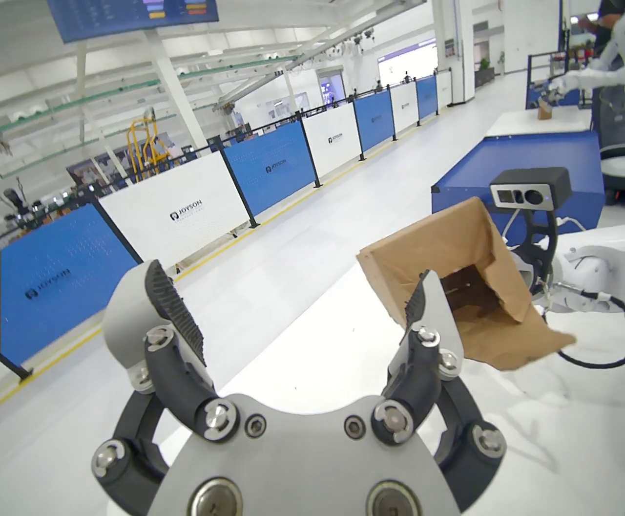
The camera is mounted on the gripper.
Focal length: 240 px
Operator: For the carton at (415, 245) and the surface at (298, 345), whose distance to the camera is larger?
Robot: The surface at (298, 345)
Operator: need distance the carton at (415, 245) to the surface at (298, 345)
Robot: 44.4 cm
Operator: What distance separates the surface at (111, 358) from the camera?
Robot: 180.8 cm
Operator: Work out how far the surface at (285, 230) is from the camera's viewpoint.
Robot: 283.6 cm
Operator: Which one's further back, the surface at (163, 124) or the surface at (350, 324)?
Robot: The surface at (163, 124)
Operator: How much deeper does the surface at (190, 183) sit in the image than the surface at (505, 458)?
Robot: 236.0 cm
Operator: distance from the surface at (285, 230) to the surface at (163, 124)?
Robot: 481.6 cm
